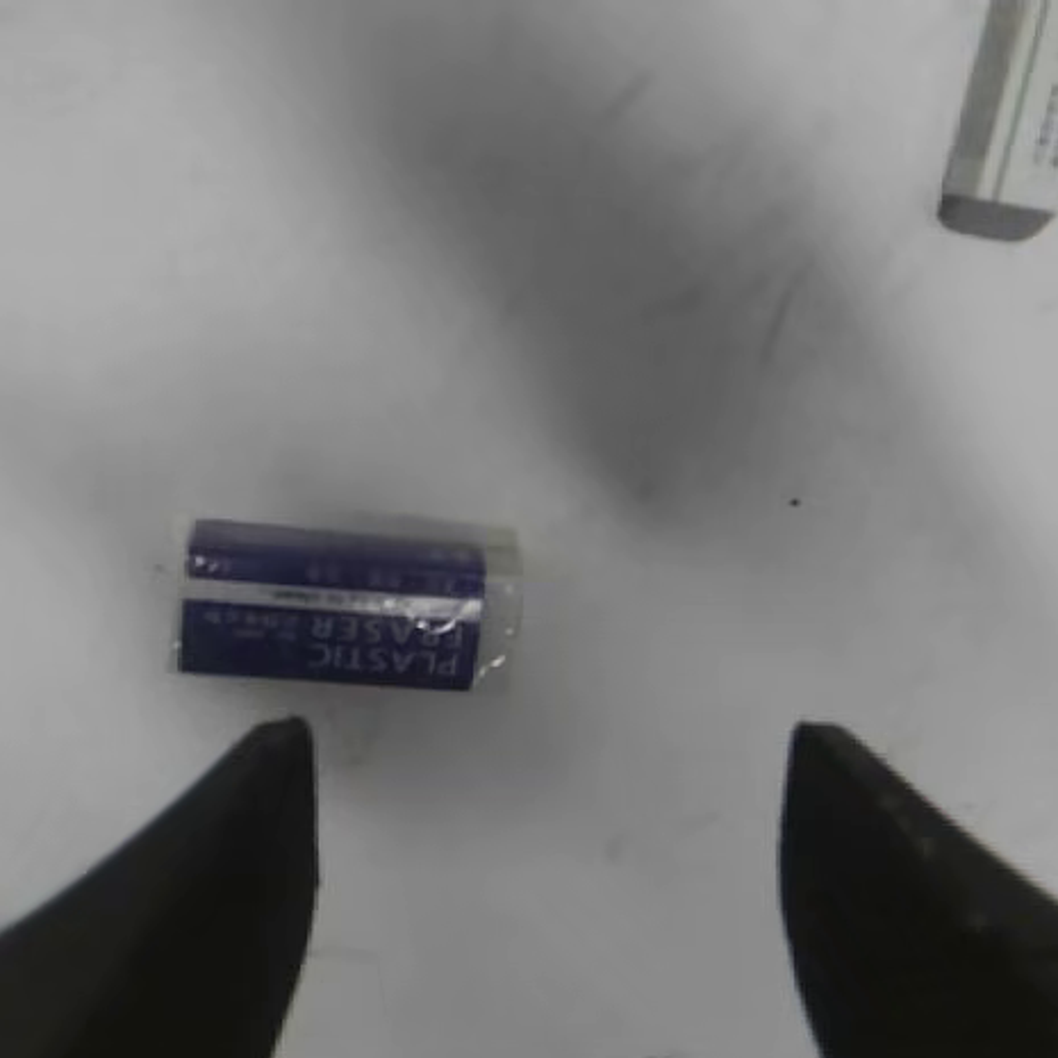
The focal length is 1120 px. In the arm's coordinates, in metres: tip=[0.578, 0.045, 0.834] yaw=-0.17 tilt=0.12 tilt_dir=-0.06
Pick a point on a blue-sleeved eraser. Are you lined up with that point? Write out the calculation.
Blue-sleeved eraser: pixel (337, 606)
Going straight down, the gripper lands at: (499, 587)
Error right in the picture ≈ -0.024 m
Error up in the picture ≈ 0.001 m
Picture right, in the arm's axes = (cos(yaw), sin(yaw)) = (cos(-0.17), sin(-0.17)) = (0.986, -0.169)
Picture up, in the arm's axes = (-sin(yaw), cos(yaw)) = (0.169, 0.986)
Move = error right · picture right + error up · picture up = -0.024 · (0.986, -0.169) + 0.001 · (0.169, 0.986) = (-0.023, 0.005) m
Target = tip + move = (0.578, 0.045) + (-0.023, 0.005) = (0.555, 0.050) m
Length of the move = √((-0.023)² + 0.005²) = 0.024 m
Lined up (within 0.02 m)? 0.024 ≥ 0.02, so no
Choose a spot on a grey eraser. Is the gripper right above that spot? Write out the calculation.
Grey eraser: pixel (1036, 114)
Going straight down, the gripper lands at: (499, 587)
Error right in the picture ≈ 0.075 m
Error up in the picture ≈ 0.068 m
Picture right, in the arm's axes = (cos(yaw), sin(yaw)) = (cos(-0.17), sin(-0.17)) = (0.986, -0.169)
Picture up, in the arm's axes = (-sin(yaw), cos(yaw)) = (0.169, 0.986)
Move = error right · picture right + error up · picture up = 0.075 · (0.986, -0.169) + 0.068 · (0.169, 0.986) = (0.085, 0.054) m
Target = tip + move = (0.578, 0.045) + (0.085, 0.054) = (0.663, 0.099) m
Length of the move = √(0.085² + 0.054²) = 0.101 m
Lined up (within 0.02 m)? 0.101 ≥ 0.02, so no
